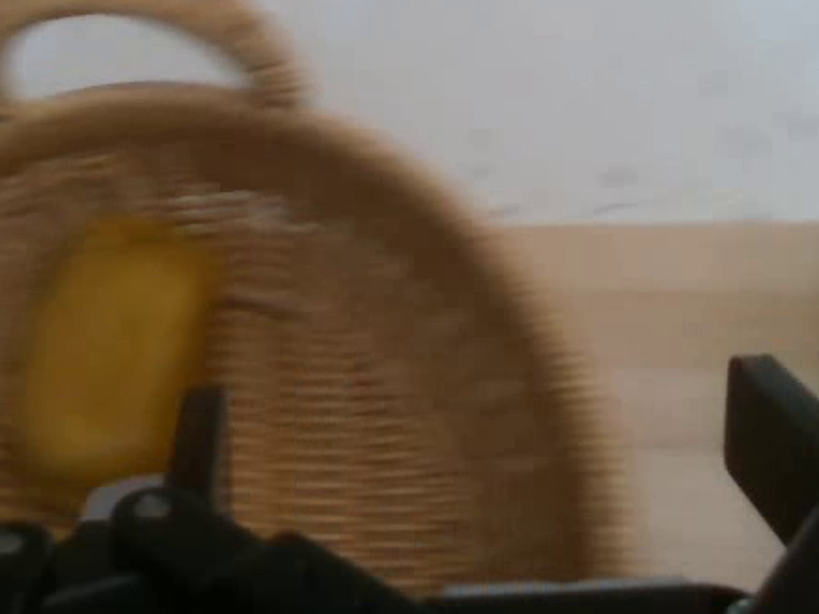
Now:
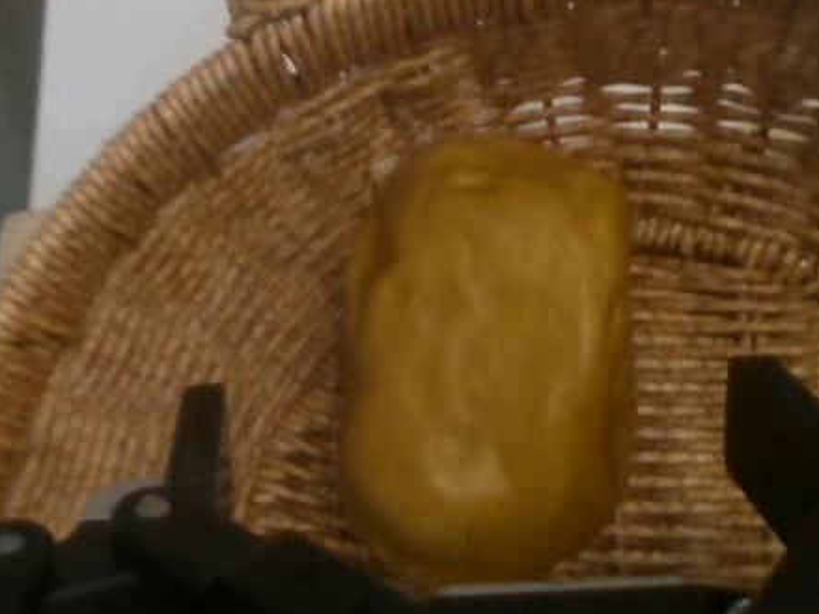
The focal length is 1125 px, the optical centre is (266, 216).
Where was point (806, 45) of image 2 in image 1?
[315, 178]
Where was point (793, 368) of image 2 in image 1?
[317, 384]
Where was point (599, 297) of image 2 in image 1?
[177, 321]
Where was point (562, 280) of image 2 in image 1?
[155, 309]
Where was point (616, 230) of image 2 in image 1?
[198, 281]
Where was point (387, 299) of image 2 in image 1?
[47, 312]
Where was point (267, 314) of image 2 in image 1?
out of view
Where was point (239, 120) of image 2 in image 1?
out of view
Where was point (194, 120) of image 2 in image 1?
out of view
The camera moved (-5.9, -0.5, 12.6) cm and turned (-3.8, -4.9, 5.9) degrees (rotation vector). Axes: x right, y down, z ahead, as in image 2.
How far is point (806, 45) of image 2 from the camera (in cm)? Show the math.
Same point in image 1: (315, 178)
Lens distortion: small
Corrected for the turn = (315, 178) rotated by (3.8, 4.9, -5.9) degrees = (404, 93)
Shift in x = 404 − 806 = -402 px
Pixels from centre = 404 − 266 = 138 px
Depth = (focal length × move right − pixels from centre × move ahead) / shift = (1125 × (-5.9) − 138 × 12.6) / (-402) = (-6637.5 − 1738.8) / (-402) = -8376.3 / (-402) = 20.8 cm
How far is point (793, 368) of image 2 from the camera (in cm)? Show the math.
Same point in image 1: (317, 384)
Lens distortion: small
Corrected for the turn = (317, 384) rotated by (3.8, 4.9, -5.9) degrees = (426, 298)
Shift in x = 426 − 793 = -367 px
Pixels from centre = 426 − 266 = 160 px
Depth = (focal length × move right − pixels from centre × move ahead) / shift = (1125 × (-5.9) − 160 × 12.6) / (-367) = (-6637.5 − 2016) / (-367) = -8653.5 / (-367) = 23.6 cm
